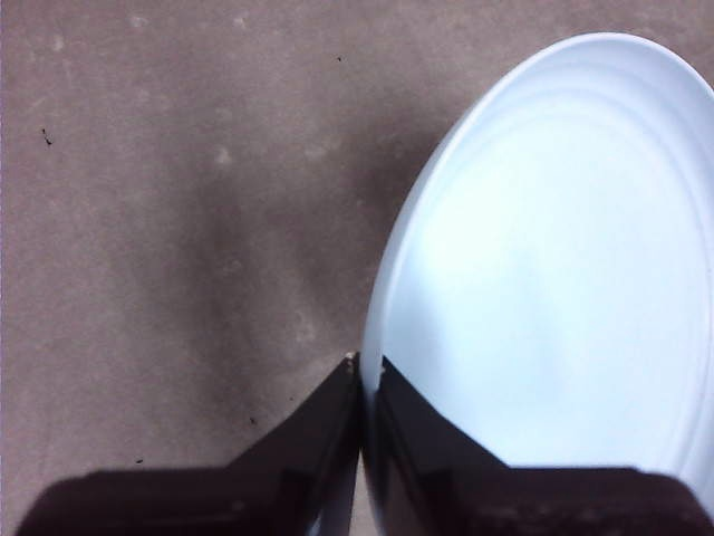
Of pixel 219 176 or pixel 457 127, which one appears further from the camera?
pixel 219 176

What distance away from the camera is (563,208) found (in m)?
0.18

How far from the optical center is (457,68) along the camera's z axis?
17.20 inches

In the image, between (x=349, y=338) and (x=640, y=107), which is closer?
(x=640, y=107)

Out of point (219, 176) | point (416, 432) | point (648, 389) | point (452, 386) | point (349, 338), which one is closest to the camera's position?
point (416, 432)

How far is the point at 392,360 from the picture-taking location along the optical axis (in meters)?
0.14

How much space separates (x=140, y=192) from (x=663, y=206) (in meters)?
0.34

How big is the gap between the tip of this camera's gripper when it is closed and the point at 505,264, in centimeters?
6.6

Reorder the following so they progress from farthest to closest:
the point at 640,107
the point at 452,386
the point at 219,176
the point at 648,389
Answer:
the point at 219,176 > the point at 648,389 > the point at 640,107 > the point at 452,386

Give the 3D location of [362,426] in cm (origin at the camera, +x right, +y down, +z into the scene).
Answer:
(-0.1, 3.9, 12.5)

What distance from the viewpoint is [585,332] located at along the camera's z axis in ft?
0.62

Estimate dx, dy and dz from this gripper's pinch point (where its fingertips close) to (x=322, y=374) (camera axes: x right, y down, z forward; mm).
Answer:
(-29, 46, 218)

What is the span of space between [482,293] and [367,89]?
0.30m

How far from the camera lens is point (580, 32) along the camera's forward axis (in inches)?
18.16

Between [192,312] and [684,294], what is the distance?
0.957 ft

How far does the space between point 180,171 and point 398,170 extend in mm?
168

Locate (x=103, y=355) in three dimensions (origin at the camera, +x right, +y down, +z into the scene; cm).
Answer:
(-17.5, 5.8, 34.0)

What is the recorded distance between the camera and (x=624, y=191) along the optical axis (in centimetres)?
19.2

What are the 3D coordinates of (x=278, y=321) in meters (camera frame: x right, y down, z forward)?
(-0.062, 0.037, 0.358)

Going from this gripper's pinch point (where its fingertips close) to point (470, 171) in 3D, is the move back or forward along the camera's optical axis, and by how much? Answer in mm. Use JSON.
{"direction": "forward", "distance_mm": 23}

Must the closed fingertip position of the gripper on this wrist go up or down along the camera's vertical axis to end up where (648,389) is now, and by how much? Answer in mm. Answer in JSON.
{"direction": "down", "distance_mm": 22}

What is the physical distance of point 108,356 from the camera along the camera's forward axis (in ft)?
1.12

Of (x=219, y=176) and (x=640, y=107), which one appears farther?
(x=219, y=176)

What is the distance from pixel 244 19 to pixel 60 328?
0.939 feet

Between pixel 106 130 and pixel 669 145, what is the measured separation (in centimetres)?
37.4

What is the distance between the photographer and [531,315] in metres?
0.18

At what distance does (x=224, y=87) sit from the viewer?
41.0cm
